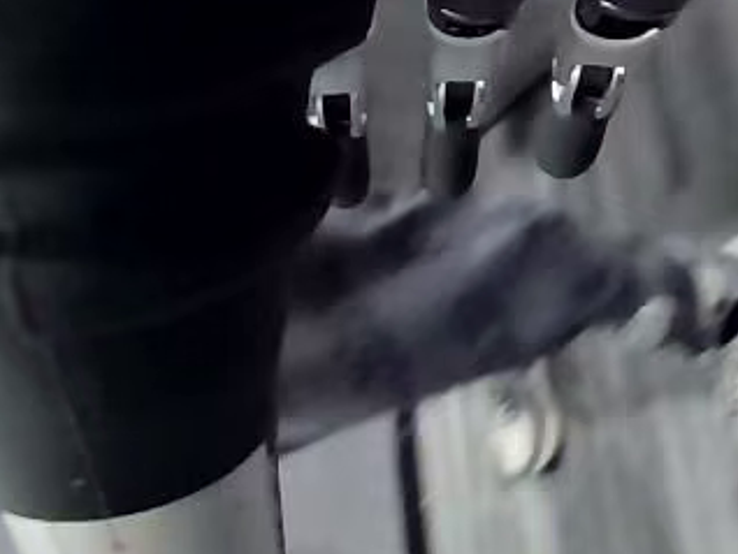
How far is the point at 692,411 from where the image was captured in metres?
0.74

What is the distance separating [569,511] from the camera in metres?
0.88

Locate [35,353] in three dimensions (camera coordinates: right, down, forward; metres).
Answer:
(-0.026, 0.006, 0.053)

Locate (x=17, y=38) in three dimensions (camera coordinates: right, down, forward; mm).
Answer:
(-22, -15, 44)

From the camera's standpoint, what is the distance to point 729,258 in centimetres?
69.6

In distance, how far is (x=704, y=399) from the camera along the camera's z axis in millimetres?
726

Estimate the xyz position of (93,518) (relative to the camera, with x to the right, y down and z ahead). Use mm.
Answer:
(-25, 22, 62)

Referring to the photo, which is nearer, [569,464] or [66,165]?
[66,165]

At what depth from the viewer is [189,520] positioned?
0.06m

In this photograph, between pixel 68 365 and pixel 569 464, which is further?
pixel 569 464

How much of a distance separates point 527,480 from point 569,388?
0.501 feet

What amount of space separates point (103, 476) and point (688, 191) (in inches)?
31.07

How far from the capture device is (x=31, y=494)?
2.42 inches

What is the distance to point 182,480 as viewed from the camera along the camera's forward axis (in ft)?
0.20

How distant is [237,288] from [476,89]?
0.301ft

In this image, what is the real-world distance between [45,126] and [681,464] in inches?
31.92

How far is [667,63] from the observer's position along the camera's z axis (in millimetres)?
784

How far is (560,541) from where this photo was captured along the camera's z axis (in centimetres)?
88.9
